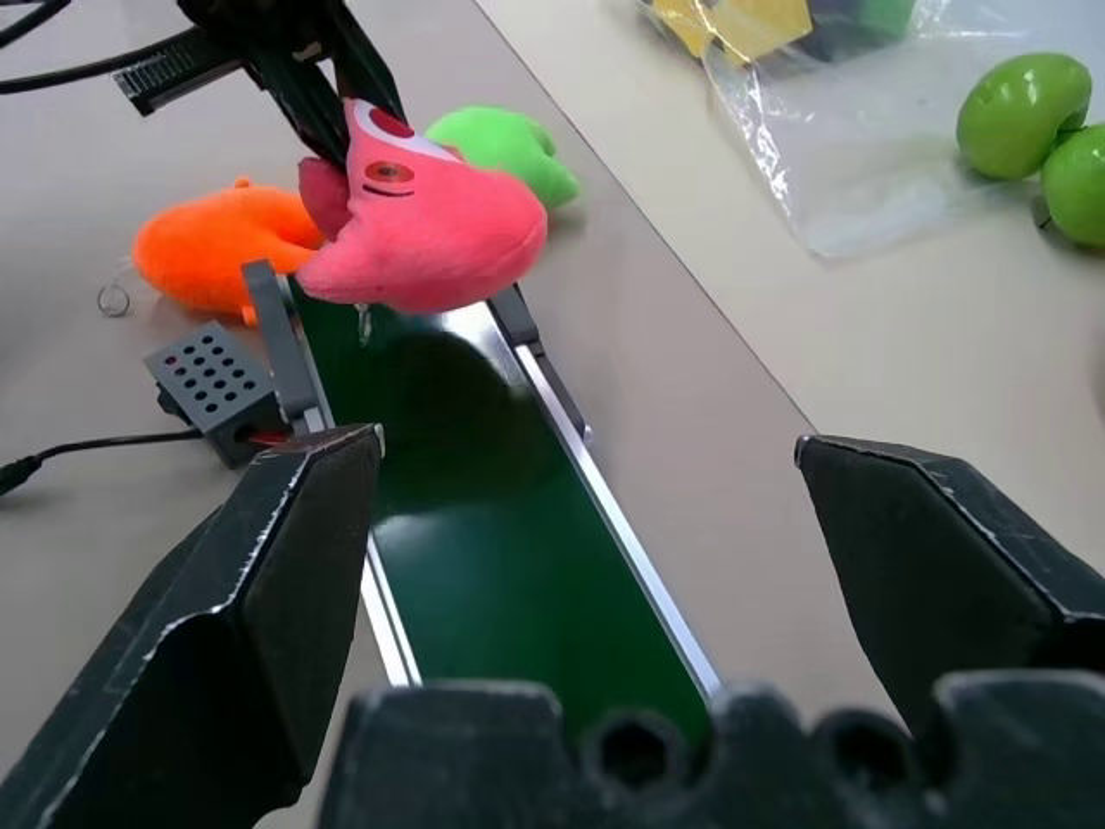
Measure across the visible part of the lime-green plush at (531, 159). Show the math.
True span ≈ 8.6 cm
Edges: (455, 112), (578, 189)
Span in the image = √((578 − 455)² + (189 − 112)²) = 145 px
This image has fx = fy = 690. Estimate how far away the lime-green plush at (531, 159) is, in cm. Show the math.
Depth = focal length × true span / span in the image = 690 × 8.6 / 145 = 40.9 cm
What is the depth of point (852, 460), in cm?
8.8
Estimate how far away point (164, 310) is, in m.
0.364
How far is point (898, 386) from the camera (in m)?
0.346
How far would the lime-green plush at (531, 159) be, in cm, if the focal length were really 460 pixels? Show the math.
Depth = focal length × true span / span in the image = 460 × 8.6 / 145 = 27.3 cm
